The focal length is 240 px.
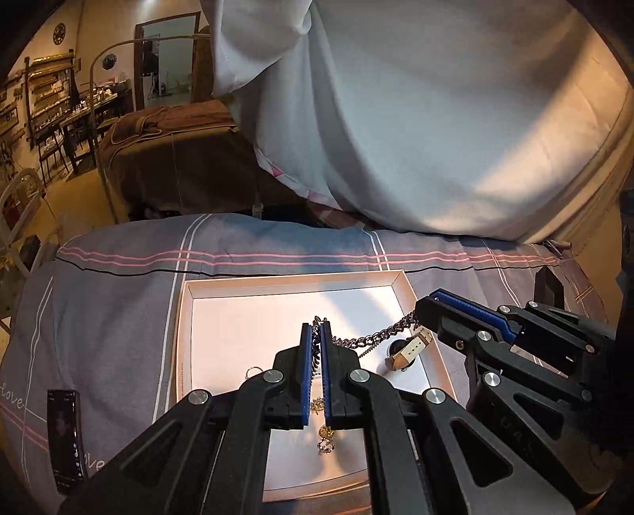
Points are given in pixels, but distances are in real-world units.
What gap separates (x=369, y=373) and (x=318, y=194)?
0.451m

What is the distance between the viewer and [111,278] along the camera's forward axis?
276 mm

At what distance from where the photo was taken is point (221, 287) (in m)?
0.283

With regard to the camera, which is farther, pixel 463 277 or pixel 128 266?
pixel 463 277

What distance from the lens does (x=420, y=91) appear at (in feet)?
0.913

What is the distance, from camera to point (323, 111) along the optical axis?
13.36 inches

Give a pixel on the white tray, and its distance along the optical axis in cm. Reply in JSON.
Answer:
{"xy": [186, 317], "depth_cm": 25.0}

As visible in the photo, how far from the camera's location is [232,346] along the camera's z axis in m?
0.260

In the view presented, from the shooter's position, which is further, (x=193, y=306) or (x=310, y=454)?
(x=193, y=306)

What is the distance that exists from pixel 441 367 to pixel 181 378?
0.297 m

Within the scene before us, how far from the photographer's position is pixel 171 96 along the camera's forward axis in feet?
11.420

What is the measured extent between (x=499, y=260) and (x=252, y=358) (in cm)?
54.5

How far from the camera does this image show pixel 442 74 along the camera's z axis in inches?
9.89

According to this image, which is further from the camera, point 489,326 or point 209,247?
point 209,247

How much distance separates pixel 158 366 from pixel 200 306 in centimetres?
9.6

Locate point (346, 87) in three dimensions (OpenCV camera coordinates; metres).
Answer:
(0.044, -0.267, 0.289)

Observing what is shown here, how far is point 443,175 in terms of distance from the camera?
0.361 metres

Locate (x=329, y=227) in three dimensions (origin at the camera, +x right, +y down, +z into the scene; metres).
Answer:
(0.028, -0.089, 0.544)
